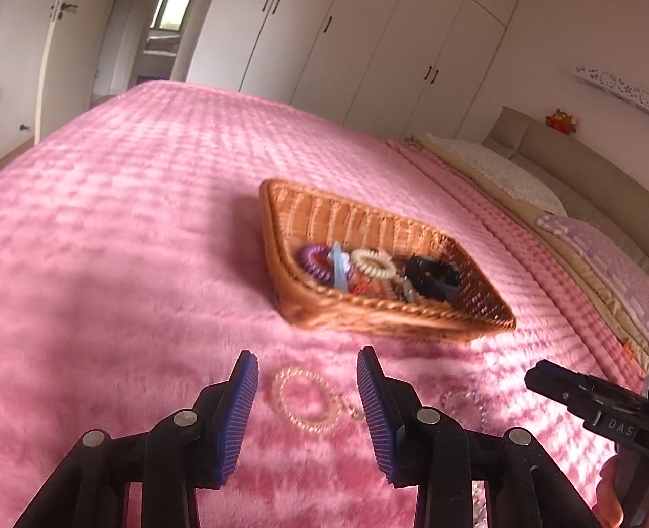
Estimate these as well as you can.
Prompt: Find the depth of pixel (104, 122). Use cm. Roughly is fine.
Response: Maybe 46 centimeters.

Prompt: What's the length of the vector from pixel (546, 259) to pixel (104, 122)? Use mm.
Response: About 1236 millimeters.

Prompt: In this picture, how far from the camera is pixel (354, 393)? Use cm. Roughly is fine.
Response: Pixel (354, 393) sits about 23 centimeters away.

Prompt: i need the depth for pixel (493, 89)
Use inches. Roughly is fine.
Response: Depth: 77 inches.

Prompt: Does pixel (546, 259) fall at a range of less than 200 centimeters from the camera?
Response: Yes

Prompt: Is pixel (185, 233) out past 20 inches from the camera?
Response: No

